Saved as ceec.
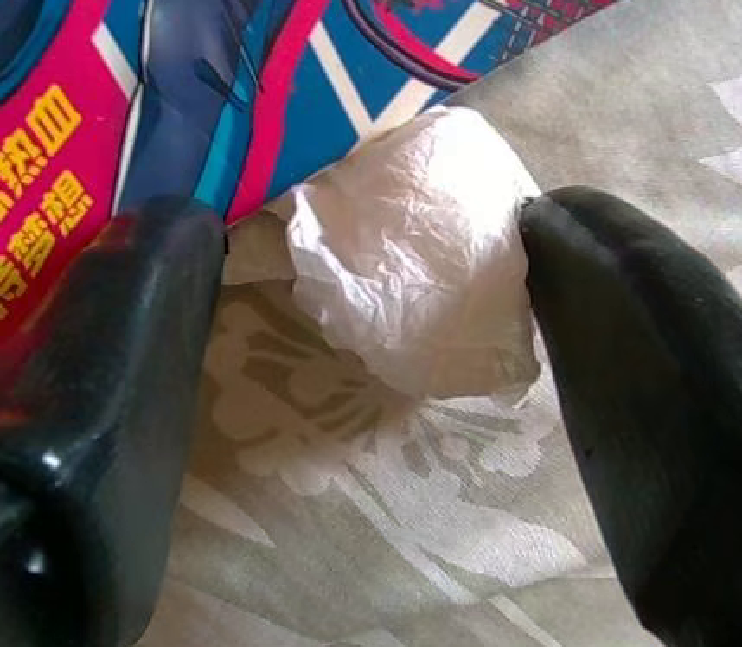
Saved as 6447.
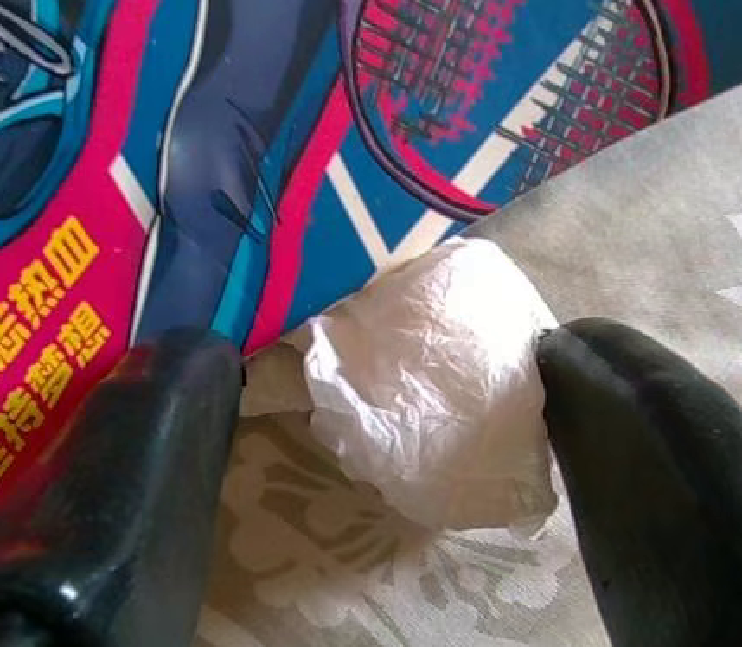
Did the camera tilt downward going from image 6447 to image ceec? yes
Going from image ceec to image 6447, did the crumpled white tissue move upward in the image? no
